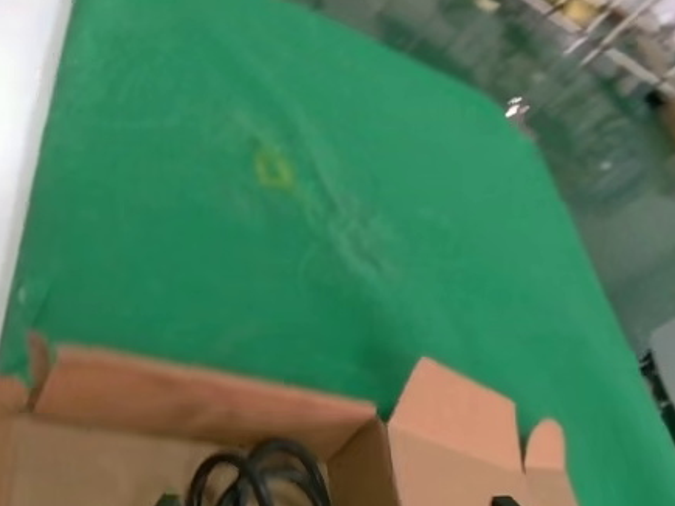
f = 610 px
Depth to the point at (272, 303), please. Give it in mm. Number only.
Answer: 412
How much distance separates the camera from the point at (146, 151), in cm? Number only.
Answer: 43.4
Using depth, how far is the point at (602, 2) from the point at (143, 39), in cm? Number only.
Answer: 446.2
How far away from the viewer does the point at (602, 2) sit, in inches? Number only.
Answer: 167.2
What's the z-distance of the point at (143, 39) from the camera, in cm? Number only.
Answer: 51.2
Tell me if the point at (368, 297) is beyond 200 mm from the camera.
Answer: Yep
